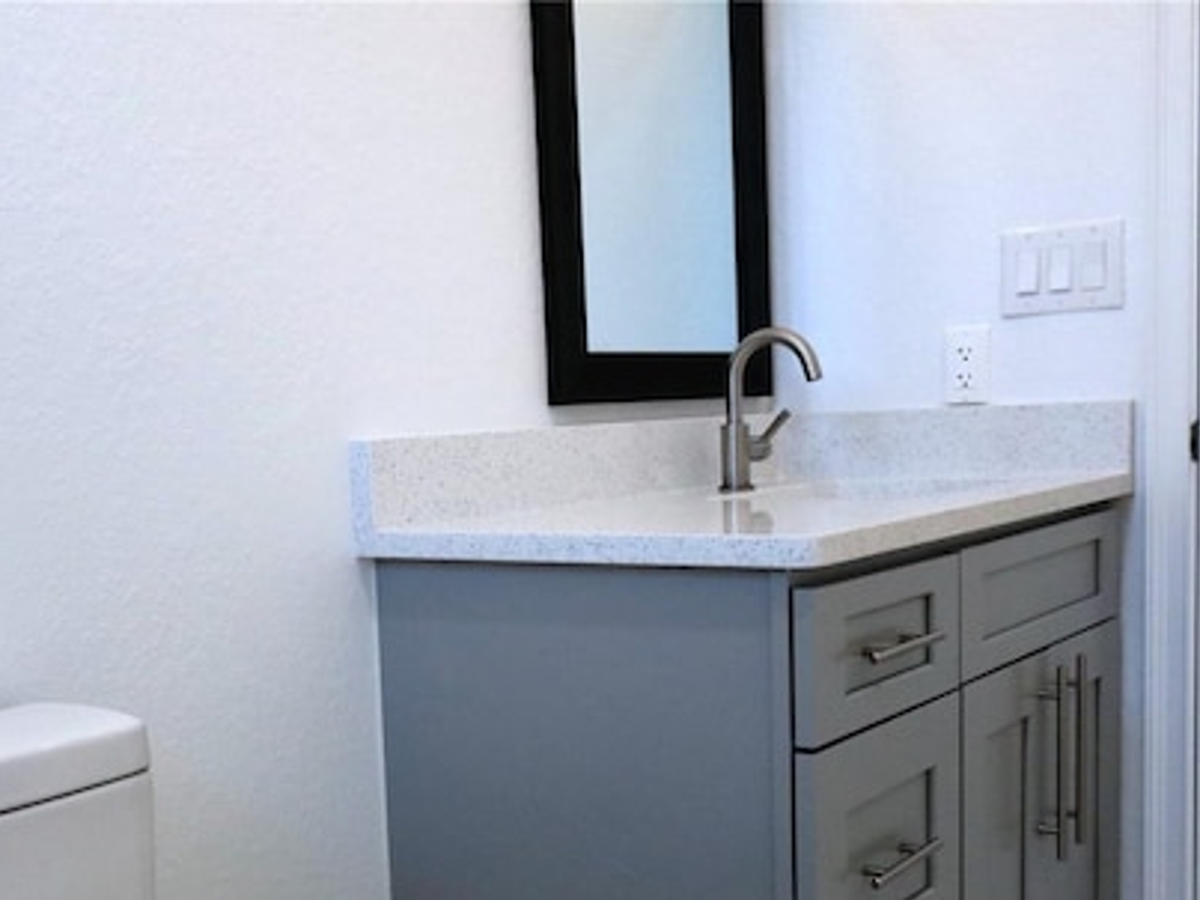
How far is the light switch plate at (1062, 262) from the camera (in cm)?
223.0
